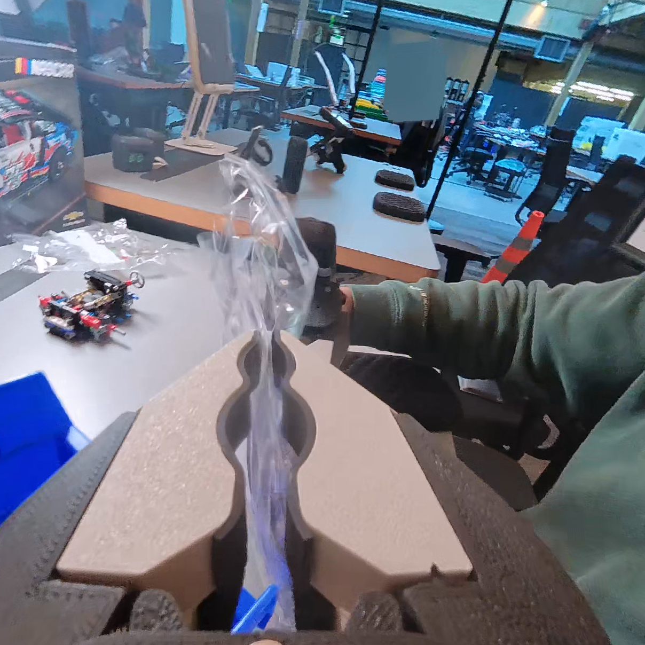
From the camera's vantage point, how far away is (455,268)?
1373 millimetres

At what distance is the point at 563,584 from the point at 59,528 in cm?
7.8

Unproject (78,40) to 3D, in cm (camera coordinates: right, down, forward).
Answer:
(-200.0, -223.7, 352.8)

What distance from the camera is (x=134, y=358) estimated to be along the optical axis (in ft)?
1.523

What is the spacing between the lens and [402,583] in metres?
0.061

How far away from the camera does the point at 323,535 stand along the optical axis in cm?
6.7

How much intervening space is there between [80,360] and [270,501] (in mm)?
393

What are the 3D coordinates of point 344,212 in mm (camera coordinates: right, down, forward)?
(37, -236, 1008)

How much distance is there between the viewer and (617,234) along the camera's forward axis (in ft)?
2.590

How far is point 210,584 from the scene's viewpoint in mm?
65

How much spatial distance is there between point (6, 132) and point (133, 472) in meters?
0.708

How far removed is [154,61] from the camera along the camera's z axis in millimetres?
3832

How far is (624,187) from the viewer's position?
1.203 m

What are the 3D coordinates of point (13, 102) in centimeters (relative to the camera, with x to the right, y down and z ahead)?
(-42.8, -29.7, 57.8)

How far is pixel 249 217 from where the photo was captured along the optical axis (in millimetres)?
169
